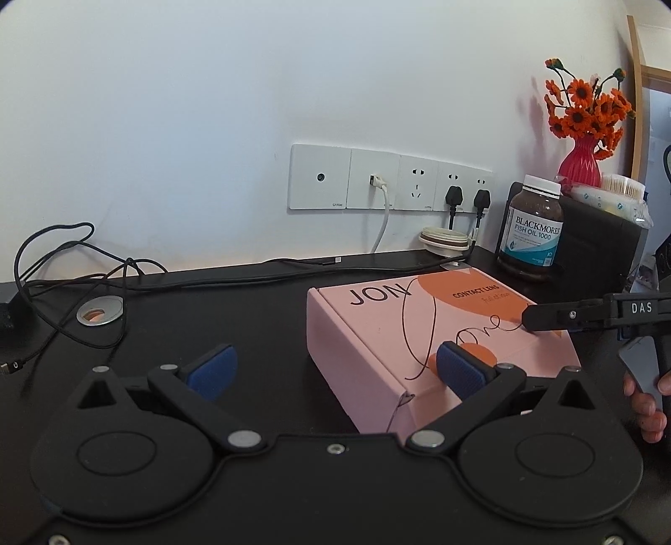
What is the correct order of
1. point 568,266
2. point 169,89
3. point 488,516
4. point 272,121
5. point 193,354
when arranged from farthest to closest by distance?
point 568,266, point 272,121, point 169,89, point 193,354, point 488,516

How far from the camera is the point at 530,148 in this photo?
23.67 inches

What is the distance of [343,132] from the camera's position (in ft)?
1.35

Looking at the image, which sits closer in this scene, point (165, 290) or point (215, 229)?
point (165, 290)

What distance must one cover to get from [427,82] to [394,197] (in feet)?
0.69

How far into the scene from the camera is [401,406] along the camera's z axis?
13.3 centimetres

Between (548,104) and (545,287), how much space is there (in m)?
0.47

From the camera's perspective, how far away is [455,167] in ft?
1.69

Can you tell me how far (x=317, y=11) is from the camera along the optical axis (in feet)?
1.05

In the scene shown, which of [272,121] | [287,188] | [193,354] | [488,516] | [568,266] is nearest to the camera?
[488,516]

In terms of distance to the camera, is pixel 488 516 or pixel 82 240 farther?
pixel 82 240

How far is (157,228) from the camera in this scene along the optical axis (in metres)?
0.35

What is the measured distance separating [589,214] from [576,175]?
200mm

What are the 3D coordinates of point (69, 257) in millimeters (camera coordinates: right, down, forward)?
(-347, -21, 298)

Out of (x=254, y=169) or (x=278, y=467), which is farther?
(x=254, y=169)

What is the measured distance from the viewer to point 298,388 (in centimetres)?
21.0

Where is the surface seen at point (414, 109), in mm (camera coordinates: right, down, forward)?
(127, -263, 443)

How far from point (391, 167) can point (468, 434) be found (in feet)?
1.47

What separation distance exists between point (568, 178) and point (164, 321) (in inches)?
30.67

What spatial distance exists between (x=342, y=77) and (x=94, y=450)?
1.512 feet

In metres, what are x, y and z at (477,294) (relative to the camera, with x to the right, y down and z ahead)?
(0.114, 0.017, 0.235)

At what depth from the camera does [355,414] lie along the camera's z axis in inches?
7.02

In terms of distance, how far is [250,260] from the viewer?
16.60 inches
